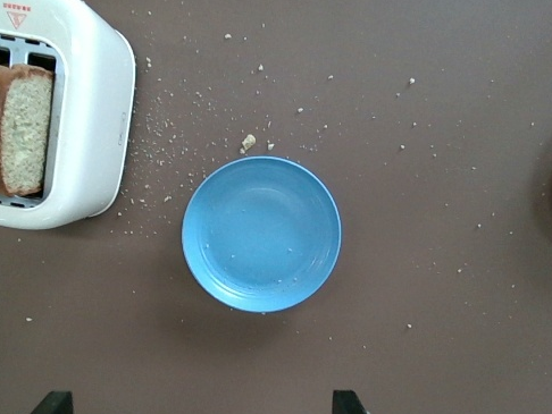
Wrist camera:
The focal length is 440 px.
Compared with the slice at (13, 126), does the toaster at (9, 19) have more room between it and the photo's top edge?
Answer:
no
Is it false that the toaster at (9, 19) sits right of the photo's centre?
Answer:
yes
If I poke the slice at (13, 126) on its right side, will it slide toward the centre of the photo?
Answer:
no
